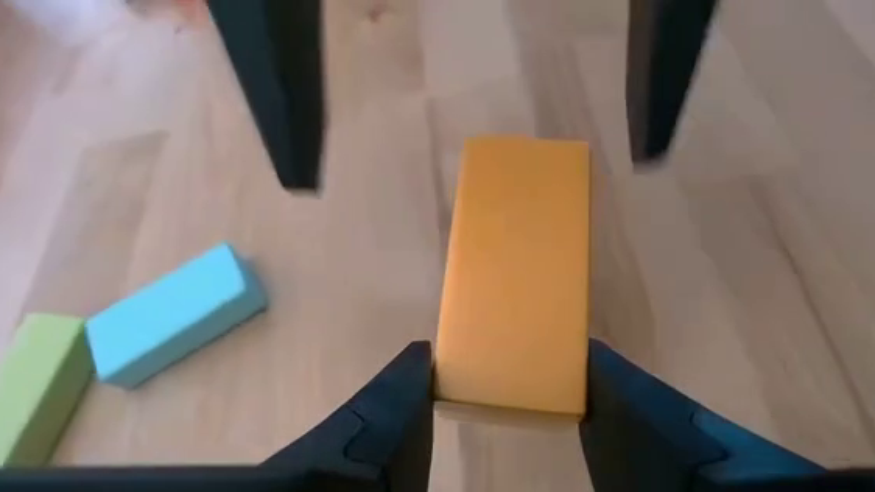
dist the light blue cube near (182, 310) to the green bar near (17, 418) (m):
0.065
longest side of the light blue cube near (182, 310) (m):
0.062
